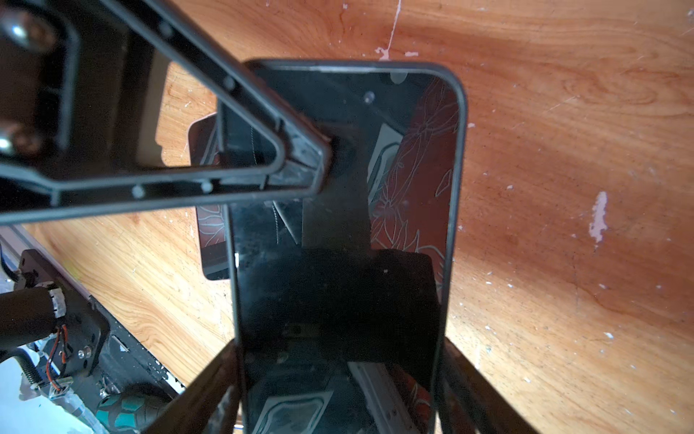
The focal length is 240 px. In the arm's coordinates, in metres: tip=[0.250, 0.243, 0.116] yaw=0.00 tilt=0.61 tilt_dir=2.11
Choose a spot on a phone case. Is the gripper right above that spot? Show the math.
Phone case: pixel (337, 282)
Where the gripper would land: (341, 350)
Gap right in the image ~ 0.004 m
Gap up in the image ~ 0.028 m
Image right, in the arm's axes = (cos(yaw), sin(yaw)) = (cos(0.00), sin(0.00)) = (1.000, 0.000)
Image up, in the arm's axes = (-sin(yaw), cos(yaw)) = (0.000, 1.000)
Move = gap right * image right + gap up * image up = 0.004 * (1.000, 0.000) + 0.028 * (0.000, 1.000) = (0.004, 0.028) m
Target = tip + move = (0.250, 0.243) + (0.004, 0.028) = (0.254, 0.271) m
Distance to move = sqrt(0.004**2 + 0.028**2) = 0.028 m
Lined up (within 0.02 m)? 0.028 >= 0.02, so no
